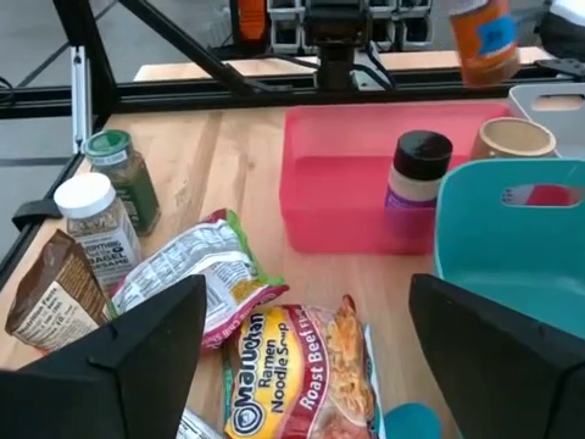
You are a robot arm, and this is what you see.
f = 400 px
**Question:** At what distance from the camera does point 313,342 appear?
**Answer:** 28 centimeters

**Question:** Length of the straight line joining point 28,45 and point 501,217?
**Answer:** 346 centimeters

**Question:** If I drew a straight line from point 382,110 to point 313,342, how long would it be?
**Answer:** 31 centimeters

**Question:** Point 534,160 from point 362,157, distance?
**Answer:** 23 centimeters

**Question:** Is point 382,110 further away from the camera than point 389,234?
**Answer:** yep

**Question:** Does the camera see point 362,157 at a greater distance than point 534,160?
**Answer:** yep

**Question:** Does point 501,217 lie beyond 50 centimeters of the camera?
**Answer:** nope

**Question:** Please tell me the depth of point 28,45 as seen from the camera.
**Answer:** 276 centimeters

